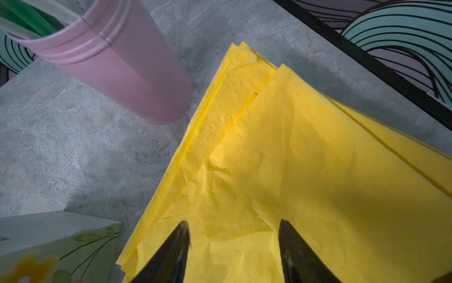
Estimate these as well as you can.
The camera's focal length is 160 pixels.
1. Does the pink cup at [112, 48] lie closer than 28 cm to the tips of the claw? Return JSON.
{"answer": true}
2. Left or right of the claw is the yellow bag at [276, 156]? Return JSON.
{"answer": "right"}
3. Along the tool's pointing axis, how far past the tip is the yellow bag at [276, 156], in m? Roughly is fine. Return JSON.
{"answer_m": 0.06}
